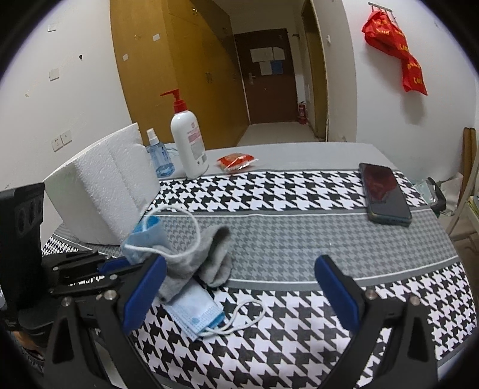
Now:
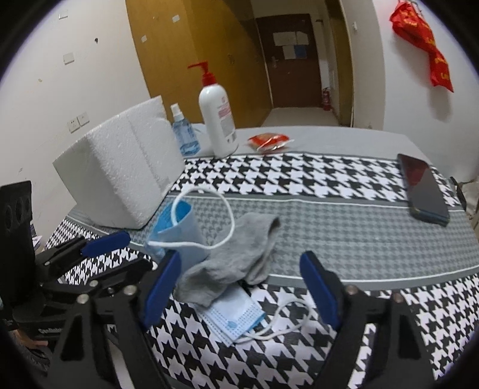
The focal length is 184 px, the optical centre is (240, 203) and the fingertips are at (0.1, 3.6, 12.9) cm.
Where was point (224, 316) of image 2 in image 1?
[189, 314]
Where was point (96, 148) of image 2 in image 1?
[82, 173]
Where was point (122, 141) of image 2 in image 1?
[103, 167]
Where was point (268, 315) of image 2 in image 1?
[228, 313]
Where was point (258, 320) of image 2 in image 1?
[219, 317]
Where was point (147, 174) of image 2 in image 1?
[126, 196]
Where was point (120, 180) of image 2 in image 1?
[103, 202]
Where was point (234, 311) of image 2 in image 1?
[197, 309]
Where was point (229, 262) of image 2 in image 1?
[185, 263]
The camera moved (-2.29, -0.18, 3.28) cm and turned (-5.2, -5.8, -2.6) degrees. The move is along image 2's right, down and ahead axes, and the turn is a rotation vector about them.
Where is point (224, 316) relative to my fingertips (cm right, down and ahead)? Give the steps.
Same point in image 1: (189, 314)
Lens distortion: too large to triangulate
Estimated depth: about 12.6 cm
Right of the camera: about -1.3 cm
Down from the camera: about 9.0 cm
From the fingertips = (right, down, depth) - fingertips = (-1.3, 9.0, 12.6) - (0.1, 3.6, 12.9) = (-1.4, 5.4, -0.3) cm
Between the fingers? no
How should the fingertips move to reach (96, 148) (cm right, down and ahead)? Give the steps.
Same point in image 1: (82, 173)
Lens distortion: too large to triangulate
Estimated depth: about 15.9 cm
Right of the camera: about -16.8 cm
Down from the camera: about -6.4 cm
From the fingertips = (right, down, depth) - fingertips = (-16.8, -6.4, 15.9) - (0.1, 3.6, 12.9) = (-16.9, -10.0, 3.0) cm
Between the fingers? no
